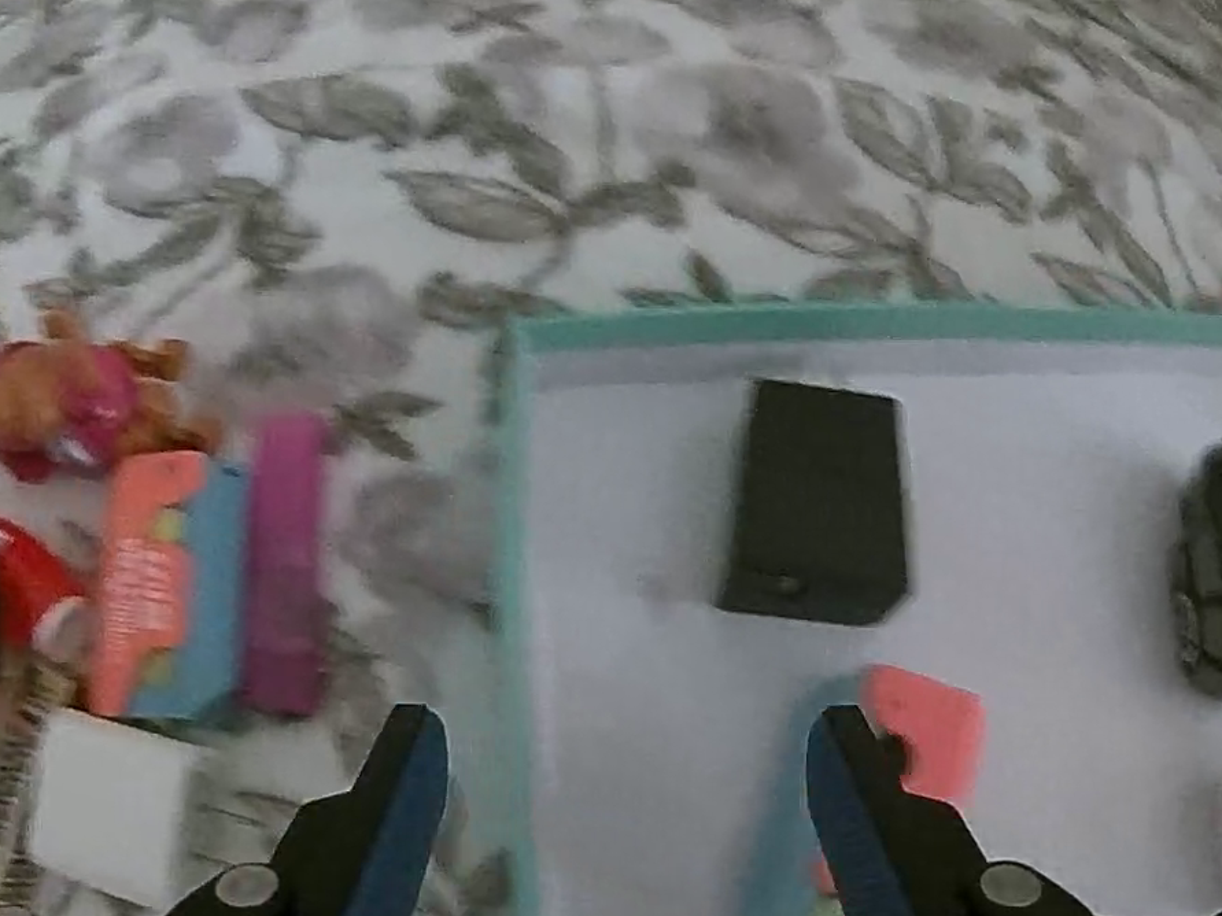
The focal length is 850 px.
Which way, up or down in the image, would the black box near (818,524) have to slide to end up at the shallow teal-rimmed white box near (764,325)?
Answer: up
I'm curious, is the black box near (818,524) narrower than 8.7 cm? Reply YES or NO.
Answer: YES
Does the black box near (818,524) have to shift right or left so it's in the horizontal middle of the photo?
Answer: left
